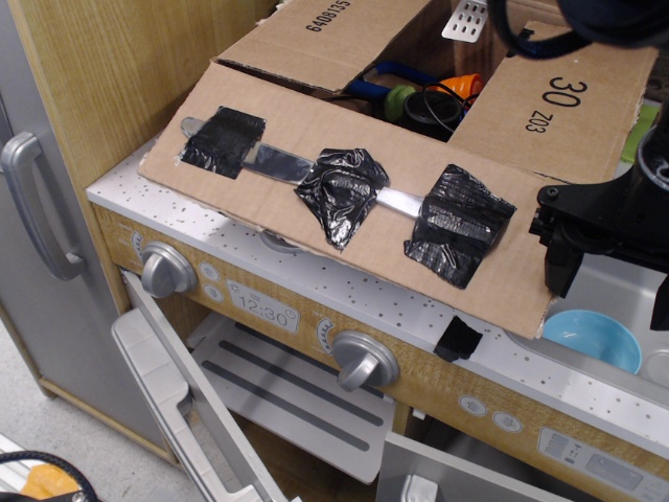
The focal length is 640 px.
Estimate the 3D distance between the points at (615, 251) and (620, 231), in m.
0.02
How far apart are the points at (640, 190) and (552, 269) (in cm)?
7.2
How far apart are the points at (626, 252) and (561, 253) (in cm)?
3.0
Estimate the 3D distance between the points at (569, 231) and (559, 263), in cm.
1.9
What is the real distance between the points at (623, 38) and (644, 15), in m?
0.01
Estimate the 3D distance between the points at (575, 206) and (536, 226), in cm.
2.4
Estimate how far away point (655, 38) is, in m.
0.16
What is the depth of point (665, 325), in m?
0.33
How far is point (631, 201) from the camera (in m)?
0.28
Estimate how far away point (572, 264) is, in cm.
31.9
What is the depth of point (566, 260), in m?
0.32
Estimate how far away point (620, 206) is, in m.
0.30
